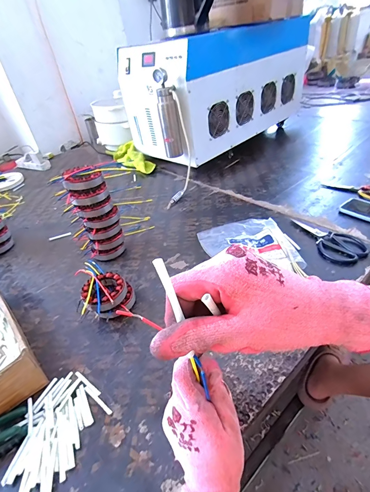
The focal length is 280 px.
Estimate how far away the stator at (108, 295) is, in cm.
55.6
